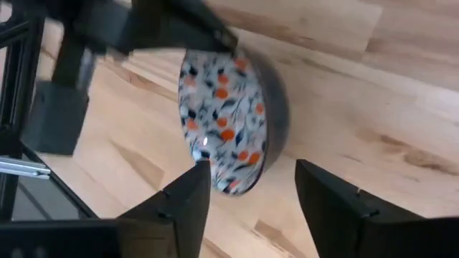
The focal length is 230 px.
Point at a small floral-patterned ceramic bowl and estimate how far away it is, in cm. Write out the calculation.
Location: (232, 94)
Edge pixels: (182, 123), (288, 120)
Size in the image = √((288 - 182)² + (123 - 120)²) = 106 px
True size ≈ 10.2 cm
Distance from the camera = focal length · true size / size in the image = 230 · 10.2 / 106 = 22.1 cm
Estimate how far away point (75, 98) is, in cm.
11.9
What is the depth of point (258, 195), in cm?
23.2
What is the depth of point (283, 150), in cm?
21.8
